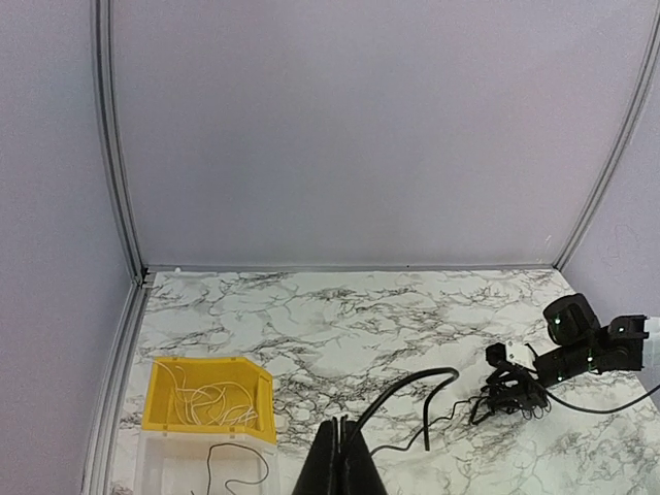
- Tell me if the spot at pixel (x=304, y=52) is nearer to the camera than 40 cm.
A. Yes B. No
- B
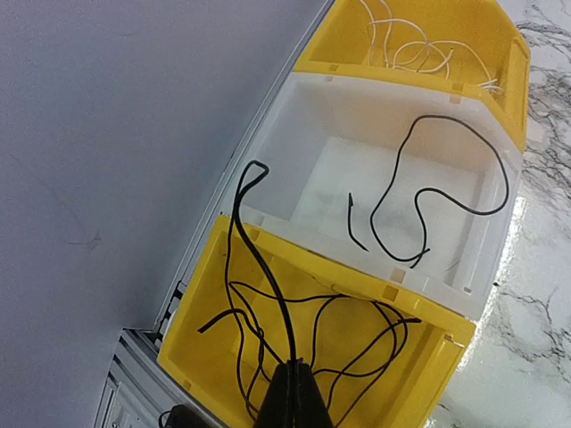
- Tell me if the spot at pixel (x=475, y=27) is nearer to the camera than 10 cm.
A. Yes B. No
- B
